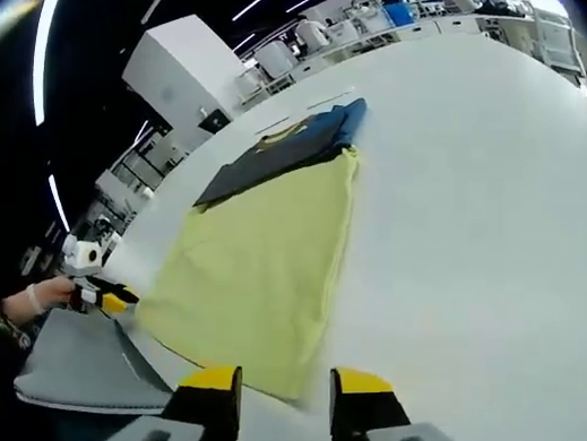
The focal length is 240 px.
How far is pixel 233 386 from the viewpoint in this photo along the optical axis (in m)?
0.07

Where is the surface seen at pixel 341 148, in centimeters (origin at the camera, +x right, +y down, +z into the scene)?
(5.4, -8.4, 26.4)

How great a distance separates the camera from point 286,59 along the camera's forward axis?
205.7 cm

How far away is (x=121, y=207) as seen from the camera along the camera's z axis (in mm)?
4874

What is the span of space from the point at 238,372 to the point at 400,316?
87mm

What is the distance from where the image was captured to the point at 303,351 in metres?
0.13

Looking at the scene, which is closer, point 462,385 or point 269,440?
point 462,385

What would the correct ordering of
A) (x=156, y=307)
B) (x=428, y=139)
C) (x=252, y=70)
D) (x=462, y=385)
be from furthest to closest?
(x=252, y=70), (x=156, y=307), (x=428, y=139), (x=462, y=385)

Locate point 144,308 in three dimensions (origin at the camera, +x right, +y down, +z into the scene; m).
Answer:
(-0.250, 0.138, 0.323)

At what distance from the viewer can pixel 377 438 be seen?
0.04 m

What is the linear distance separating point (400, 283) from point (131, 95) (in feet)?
14.24

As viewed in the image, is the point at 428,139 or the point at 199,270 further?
the point at 199,270

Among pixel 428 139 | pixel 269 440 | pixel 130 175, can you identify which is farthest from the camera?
pixel 130 175

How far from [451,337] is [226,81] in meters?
3.32

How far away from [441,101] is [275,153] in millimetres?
270

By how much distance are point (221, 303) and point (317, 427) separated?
145mm

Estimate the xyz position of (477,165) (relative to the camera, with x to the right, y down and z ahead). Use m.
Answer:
(0.143, -0.049, 0.143)

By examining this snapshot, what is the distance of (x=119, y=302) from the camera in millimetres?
303

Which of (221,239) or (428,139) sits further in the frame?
(221,239)

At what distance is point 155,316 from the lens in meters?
0.28

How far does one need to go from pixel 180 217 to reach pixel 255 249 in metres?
0.37

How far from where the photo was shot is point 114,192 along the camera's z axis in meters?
4.79

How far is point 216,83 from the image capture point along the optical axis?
2.55m
